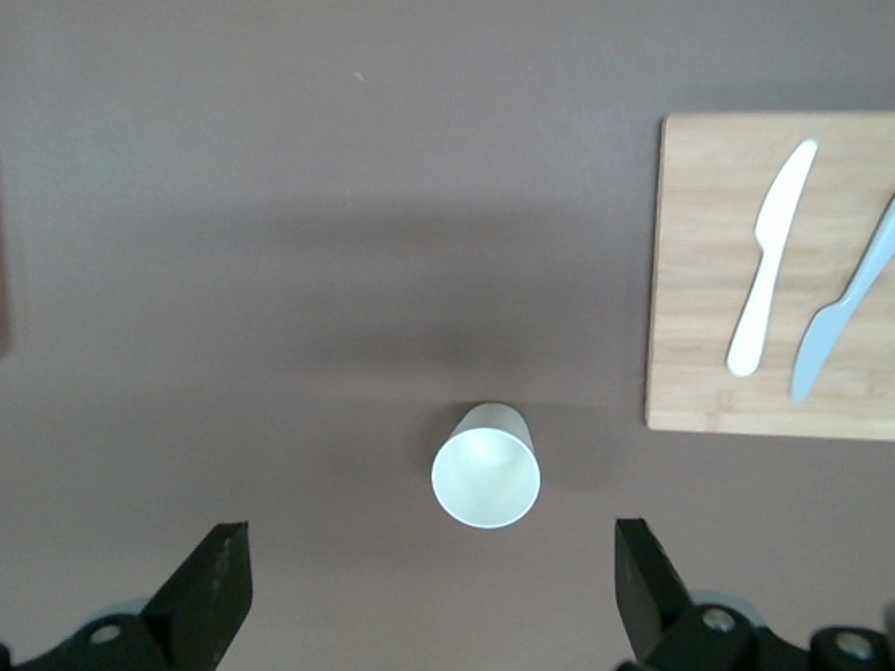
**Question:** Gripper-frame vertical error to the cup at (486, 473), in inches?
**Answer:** Down by 4 in

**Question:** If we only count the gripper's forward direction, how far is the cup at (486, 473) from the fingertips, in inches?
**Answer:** 12 in

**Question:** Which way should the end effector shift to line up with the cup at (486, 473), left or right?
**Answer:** Right

